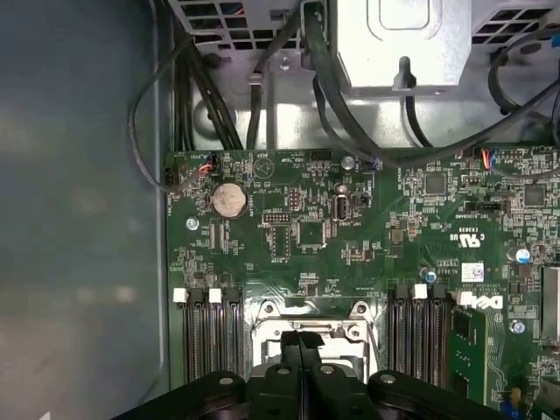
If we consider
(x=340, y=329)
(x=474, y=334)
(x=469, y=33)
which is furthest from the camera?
(x=340, y=329)

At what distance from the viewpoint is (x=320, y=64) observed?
138 mm

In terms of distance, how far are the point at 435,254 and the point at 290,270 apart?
88 mm

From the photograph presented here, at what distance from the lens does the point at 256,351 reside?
0.690 feet

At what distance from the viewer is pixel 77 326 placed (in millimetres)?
129

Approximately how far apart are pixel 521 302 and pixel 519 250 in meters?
0.034

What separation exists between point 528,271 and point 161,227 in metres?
0.218

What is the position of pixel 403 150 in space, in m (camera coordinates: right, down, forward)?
(0.075, -0.038, 0.207)

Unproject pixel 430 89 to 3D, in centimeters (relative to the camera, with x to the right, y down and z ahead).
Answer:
(5.8, -4.7, 13.1)

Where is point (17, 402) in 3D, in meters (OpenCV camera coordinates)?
(-0.077, 0.055, 0.101)

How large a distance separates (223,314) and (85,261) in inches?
3.83

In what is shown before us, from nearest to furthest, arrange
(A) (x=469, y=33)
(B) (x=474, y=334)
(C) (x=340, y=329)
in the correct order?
(A) (x=469, y=33) < (B) (x=474, y=334) < (C) (x=340, y=329)

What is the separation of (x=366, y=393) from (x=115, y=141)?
142mm

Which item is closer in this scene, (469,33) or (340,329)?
(469,33)

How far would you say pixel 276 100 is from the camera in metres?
0.223

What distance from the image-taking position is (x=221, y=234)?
212 mm

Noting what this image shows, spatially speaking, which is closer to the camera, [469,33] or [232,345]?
[469,33]

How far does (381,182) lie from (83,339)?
0.170m

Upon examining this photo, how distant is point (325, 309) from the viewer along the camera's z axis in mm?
211

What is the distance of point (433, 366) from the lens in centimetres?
20.6

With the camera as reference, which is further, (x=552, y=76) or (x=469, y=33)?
(x=552, y=76)

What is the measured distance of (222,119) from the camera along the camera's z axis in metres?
0.220

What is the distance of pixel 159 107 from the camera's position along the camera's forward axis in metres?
0.209
